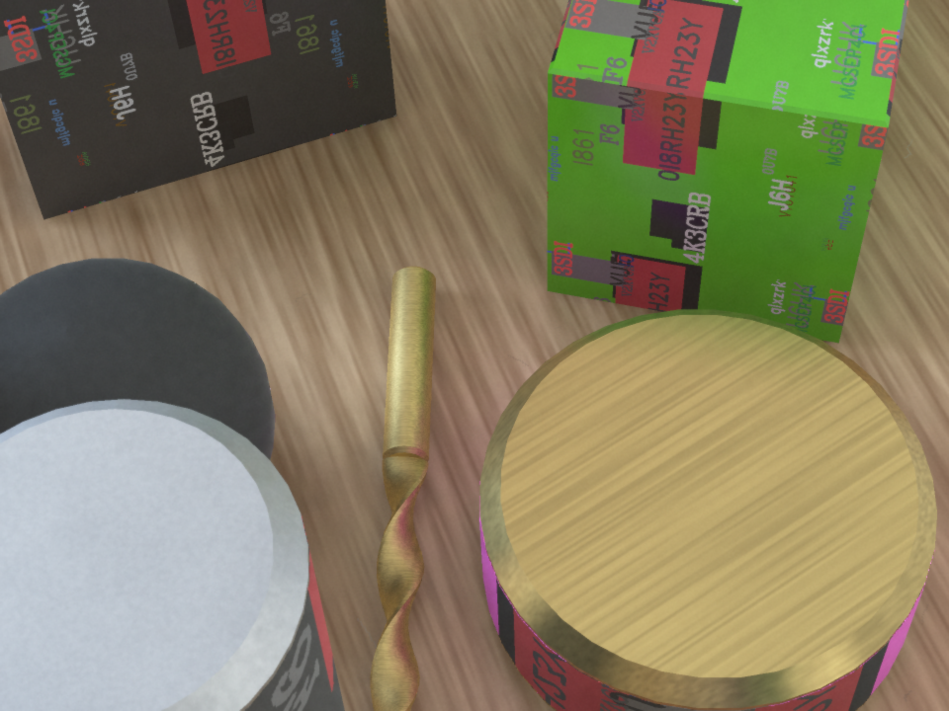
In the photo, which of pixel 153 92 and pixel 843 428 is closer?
pixel 843 428

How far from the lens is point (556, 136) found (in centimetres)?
38.1

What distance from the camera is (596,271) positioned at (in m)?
0.415

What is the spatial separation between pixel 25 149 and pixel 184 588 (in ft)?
0.671

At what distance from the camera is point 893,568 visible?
1.142ft

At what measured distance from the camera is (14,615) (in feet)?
0.783

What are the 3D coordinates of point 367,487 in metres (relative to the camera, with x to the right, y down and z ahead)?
(-0.022, 0.027, 0.401)

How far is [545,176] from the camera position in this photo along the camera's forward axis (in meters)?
0.444

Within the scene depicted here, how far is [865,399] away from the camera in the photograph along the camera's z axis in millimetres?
368

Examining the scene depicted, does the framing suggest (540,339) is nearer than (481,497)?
No

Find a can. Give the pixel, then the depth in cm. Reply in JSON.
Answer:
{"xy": [704, 520], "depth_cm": 35.5}

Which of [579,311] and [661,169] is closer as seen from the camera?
[661,169]

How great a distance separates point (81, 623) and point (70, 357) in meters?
0.114

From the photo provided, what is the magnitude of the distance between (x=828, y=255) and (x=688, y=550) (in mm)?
76

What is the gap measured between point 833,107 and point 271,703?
173mm

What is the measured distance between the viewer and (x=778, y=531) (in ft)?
1.158

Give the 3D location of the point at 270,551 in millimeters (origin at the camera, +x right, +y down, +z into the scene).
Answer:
(-26, 25, 242)

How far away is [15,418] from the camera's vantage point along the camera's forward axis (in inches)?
13.54
